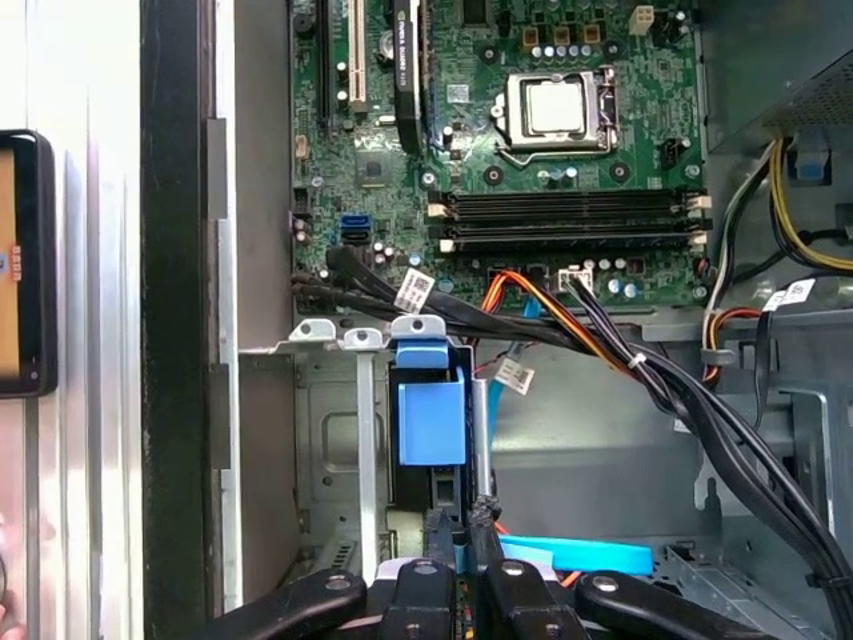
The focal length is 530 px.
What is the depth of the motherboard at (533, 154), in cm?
31.6
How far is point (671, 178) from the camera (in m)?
0.31
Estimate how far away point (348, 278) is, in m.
0.26
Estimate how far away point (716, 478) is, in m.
0.26
